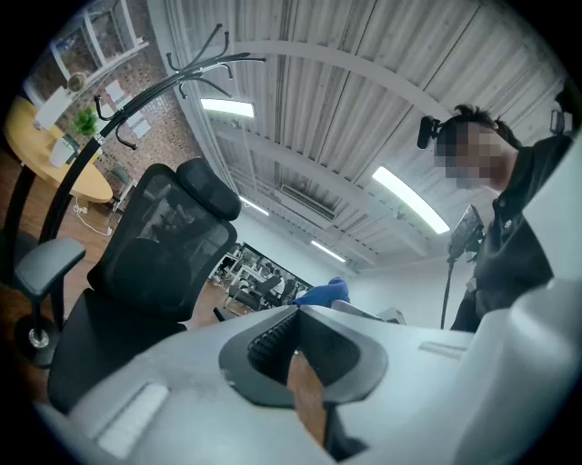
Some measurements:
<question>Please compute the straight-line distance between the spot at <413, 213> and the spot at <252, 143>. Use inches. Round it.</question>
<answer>~122in</answer>
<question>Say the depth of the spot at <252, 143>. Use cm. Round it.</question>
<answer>It's 229cm away.</answer>
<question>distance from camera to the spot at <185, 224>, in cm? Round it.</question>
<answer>Somewhere near 47cm.</answer>
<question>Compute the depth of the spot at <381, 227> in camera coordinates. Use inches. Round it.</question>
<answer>I'd estimate 98in.</answer>
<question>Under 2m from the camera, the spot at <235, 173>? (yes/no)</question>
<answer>no</answer>
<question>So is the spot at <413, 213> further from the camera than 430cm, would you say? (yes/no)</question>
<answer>no</answer>
